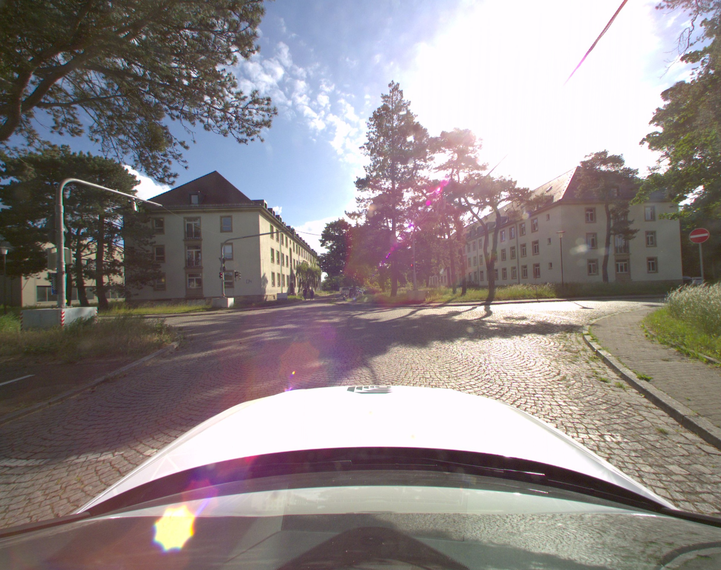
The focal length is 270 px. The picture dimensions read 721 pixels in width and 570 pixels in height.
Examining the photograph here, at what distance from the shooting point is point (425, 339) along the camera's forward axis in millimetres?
7593

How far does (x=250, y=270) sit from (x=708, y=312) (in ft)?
118

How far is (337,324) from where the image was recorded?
444 inches

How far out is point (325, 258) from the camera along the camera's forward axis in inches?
1711

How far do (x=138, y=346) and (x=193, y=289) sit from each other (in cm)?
3122

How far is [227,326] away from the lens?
491 inches

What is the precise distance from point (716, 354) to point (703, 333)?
116cm

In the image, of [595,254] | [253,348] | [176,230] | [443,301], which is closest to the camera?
[253,348]

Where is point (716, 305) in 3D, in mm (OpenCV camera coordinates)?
(7656, 468, 5883)

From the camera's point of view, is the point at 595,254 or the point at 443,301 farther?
the point at 595,254

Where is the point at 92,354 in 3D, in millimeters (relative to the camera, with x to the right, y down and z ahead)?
(-6353, 1642, 6270)

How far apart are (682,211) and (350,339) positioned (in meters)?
16.5

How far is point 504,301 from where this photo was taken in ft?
69.9

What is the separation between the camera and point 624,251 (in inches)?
1441

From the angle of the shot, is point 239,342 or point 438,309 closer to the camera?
point 239,342

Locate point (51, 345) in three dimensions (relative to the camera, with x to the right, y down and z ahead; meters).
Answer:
(-7.99, 1.57, 6.88)

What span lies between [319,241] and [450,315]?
3370cm

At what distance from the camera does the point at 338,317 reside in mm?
13973

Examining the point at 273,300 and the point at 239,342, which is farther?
the point at 273,300

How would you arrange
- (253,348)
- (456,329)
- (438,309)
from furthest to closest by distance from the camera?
(438,309), (456,329), (253,348)

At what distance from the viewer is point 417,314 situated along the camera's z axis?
14167 millimetres

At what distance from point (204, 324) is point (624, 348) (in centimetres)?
1559

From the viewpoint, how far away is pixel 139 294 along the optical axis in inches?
1314
